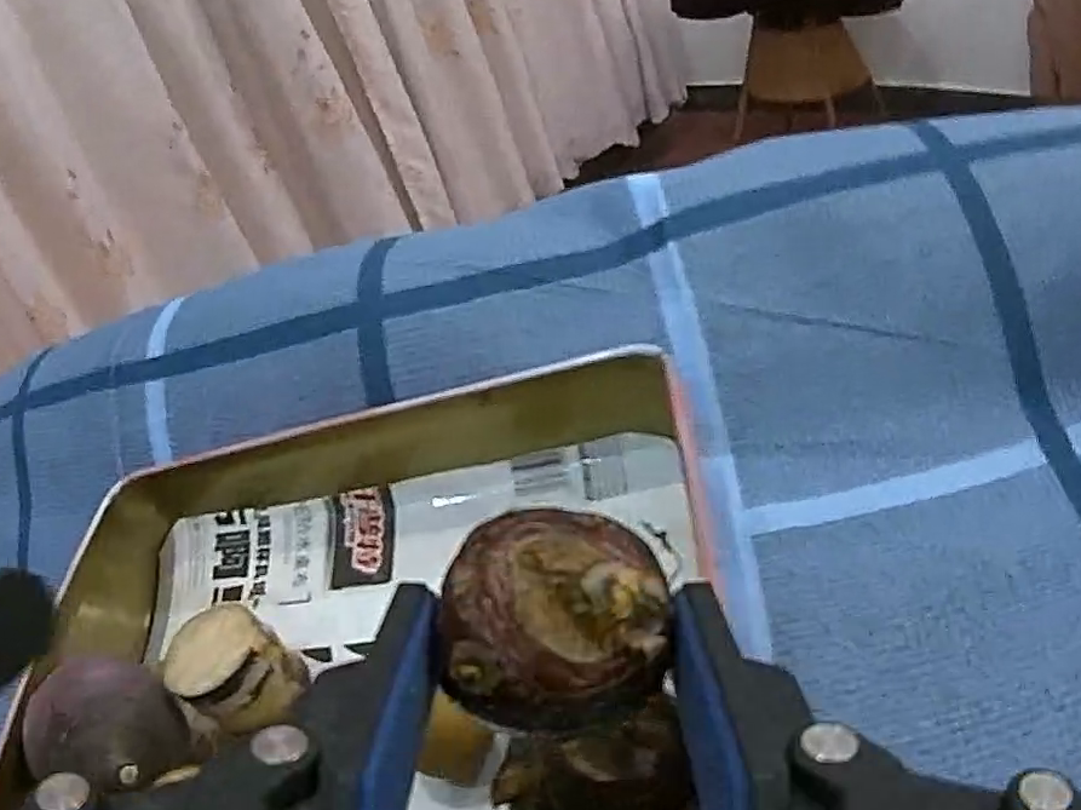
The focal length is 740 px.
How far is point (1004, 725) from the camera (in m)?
0.137
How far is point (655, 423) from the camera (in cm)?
22.2
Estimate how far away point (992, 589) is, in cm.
16.3
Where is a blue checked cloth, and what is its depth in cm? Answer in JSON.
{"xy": [943, 346], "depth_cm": 20.3}
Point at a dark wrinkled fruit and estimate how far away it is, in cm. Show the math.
Position in the image: (553, 625)
Edges: (438, 620), (668, 620)
Apparent size = 668 - 438 = 230 px
True size ~ 3.4 cm
Depth = focal length * true size / apparent size = 740 * 3.4 / 230 = 10.9 cm
